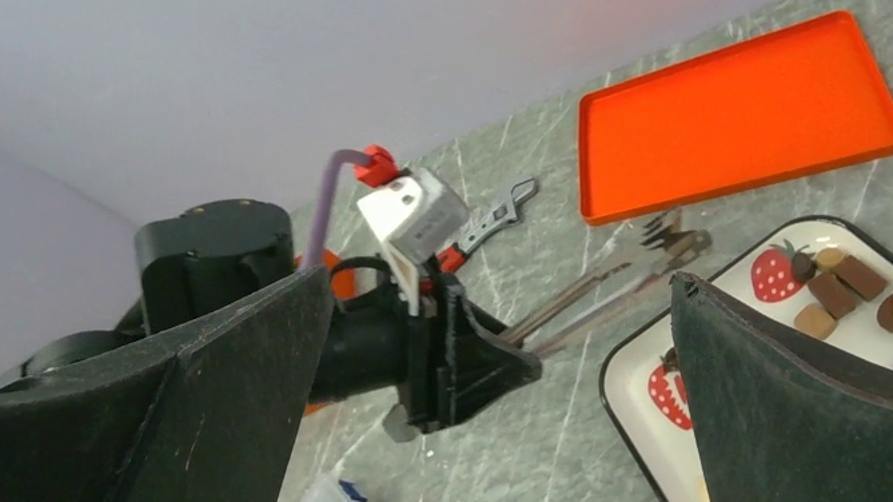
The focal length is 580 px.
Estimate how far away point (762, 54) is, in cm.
66.8
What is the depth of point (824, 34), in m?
0.641
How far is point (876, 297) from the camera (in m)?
0.459
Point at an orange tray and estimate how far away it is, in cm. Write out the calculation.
Location: (764, 112)
Endpoints: (579, 157), (883, 78)
Size in pixels = sqrt((883 - 579)**2 + (157 - 78)**2) = 314 px
Actual size ~ 32.5 cm
Depth = focal length * actual size / size in pixels = 580 * 32.5 / 314 = 60.0 cm
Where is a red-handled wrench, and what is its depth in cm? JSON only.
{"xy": [521, 191], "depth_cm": 72.0}
